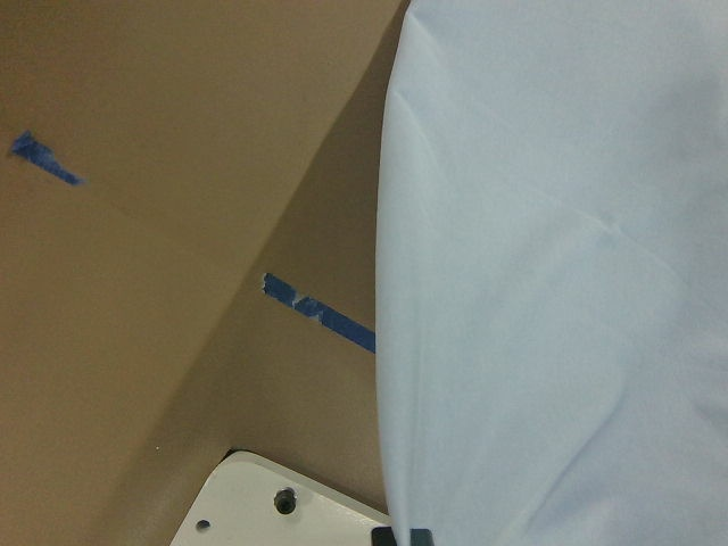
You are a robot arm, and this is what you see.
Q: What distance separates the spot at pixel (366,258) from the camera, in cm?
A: 29 cm
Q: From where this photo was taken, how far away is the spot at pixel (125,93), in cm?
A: 26 cm
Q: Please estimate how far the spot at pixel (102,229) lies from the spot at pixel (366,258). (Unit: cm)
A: 13 cm
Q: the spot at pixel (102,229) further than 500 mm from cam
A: nope
